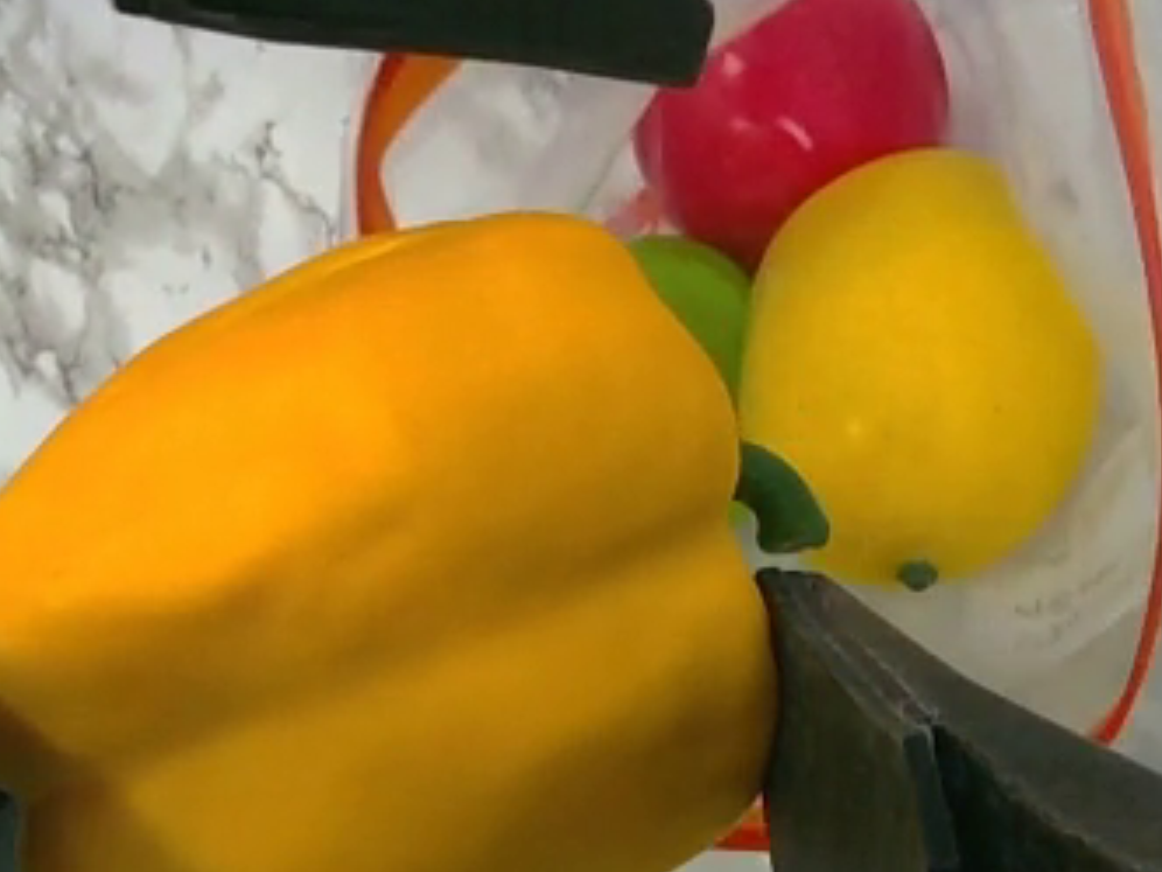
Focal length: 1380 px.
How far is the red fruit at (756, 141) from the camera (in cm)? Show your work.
True span ≈ 7.5 cm
Edges: (662, 205), (929, 26)
Span in pixels = √((929 − 662)² + (205 − 26)²) = 321 px
Distance = focal length × true span / span in pixels = 1380 × 7.5 / 321 = 32.2 cm
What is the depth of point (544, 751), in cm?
12.3
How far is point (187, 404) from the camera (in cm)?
12.3
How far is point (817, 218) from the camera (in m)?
0.30
